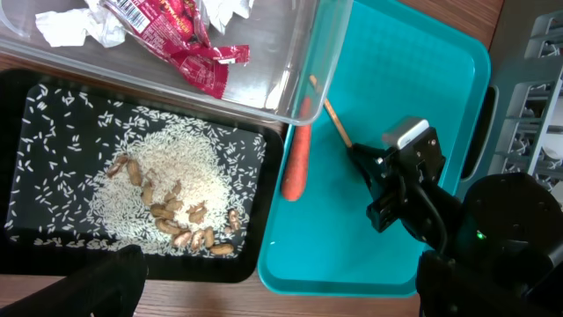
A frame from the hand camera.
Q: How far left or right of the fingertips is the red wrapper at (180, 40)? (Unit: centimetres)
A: 10.0 cm to the left
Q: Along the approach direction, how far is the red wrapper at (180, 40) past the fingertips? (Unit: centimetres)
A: roughly 23.1 cm
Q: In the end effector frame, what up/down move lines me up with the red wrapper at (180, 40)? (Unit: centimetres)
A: 5.4 cm up
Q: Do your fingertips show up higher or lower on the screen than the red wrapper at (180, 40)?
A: lower
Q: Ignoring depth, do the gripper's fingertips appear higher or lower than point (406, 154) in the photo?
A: lower
